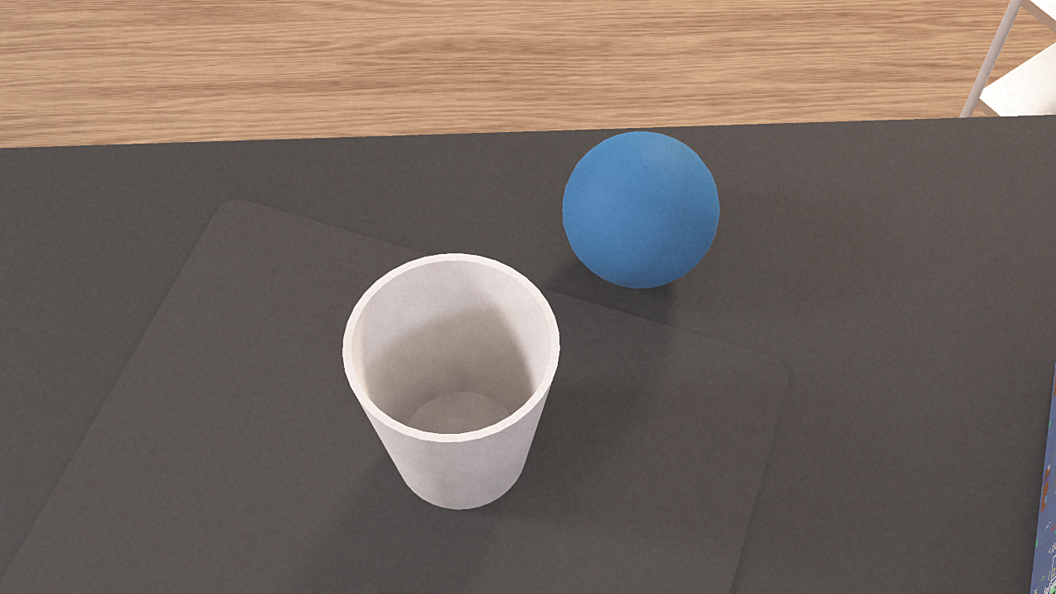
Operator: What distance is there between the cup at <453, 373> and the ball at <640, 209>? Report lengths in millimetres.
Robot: 101 mm
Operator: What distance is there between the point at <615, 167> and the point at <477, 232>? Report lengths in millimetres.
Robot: 88 mm
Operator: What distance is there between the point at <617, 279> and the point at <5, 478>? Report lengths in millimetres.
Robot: 262 mm
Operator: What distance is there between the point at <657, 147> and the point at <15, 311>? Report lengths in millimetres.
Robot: 286 mm
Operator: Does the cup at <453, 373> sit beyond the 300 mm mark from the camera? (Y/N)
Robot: Y
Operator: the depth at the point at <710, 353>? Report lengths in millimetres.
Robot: 560 mm
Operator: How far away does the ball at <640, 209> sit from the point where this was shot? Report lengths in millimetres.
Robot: 527 mm
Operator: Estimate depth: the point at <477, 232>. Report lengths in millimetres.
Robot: 595 mm
